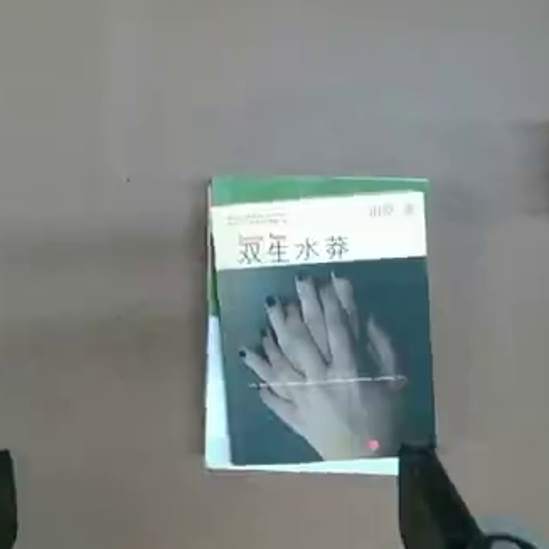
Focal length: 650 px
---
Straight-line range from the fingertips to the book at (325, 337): 14.5 inches.
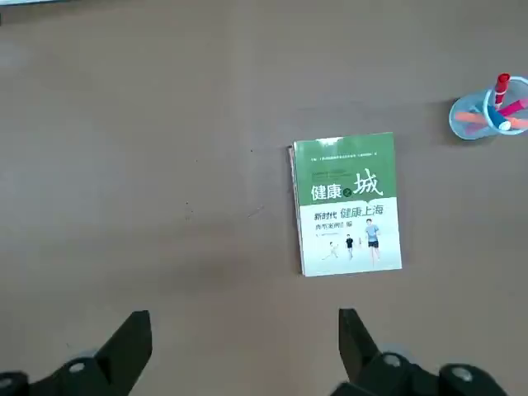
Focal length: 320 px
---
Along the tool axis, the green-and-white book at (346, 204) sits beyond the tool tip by 16.0 inches.
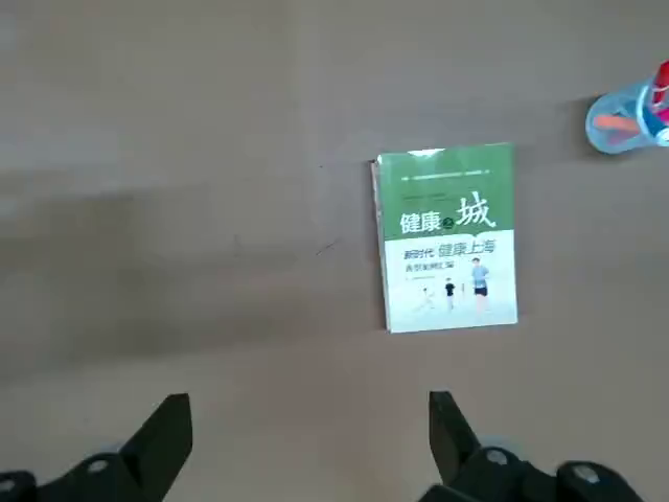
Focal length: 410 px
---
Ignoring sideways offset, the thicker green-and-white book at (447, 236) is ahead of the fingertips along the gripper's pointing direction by 15.2 inches.
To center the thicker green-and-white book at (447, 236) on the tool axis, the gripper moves 6.0 inches to the right and 1.2 inches up.
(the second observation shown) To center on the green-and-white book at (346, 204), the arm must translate right.
